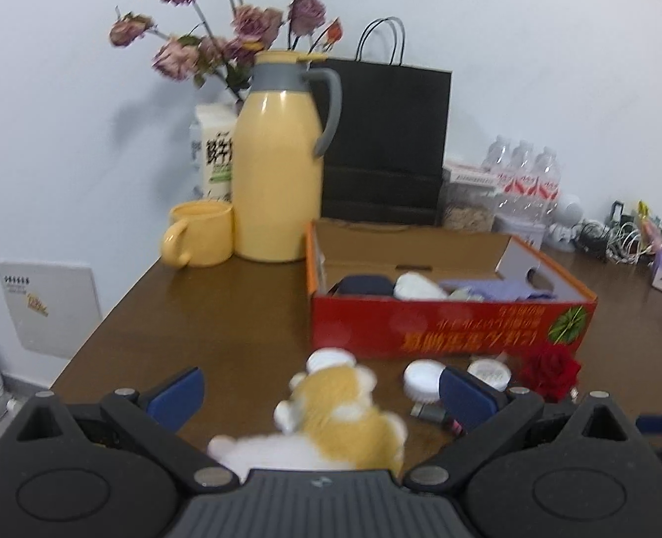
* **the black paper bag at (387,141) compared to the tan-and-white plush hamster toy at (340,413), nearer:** The tan-and-white plush hamster toy.
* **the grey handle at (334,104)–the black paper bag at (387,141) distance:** 18.9 centimetres.
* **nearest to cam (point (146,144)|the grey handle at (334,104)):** The grey handle at (334,104).
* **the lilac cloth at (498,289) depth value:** 39.7 centimetres.
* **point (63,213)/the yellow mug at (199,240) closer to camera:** The yellow mug at (199,240).
